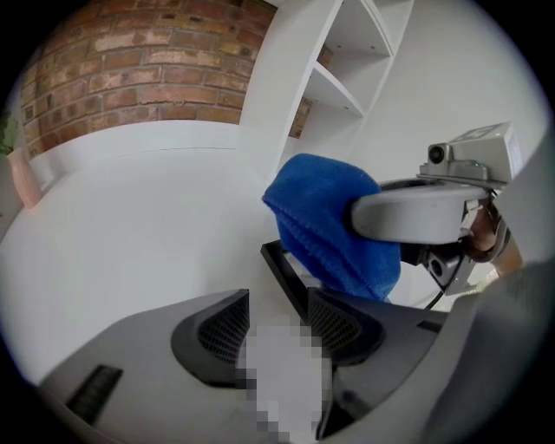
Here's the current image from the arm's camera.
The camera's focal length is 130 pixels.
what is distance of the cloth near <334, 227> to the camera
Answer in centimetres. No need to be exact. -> Somewhere near 7 centimetres.
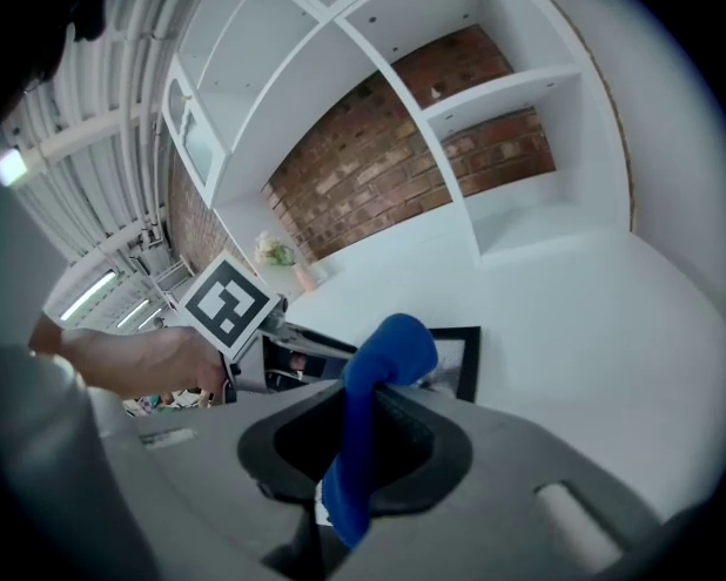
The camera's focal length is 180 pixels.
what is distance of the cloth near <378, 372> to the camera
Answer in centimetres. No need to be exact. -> Somewhere near 10 centimetres.
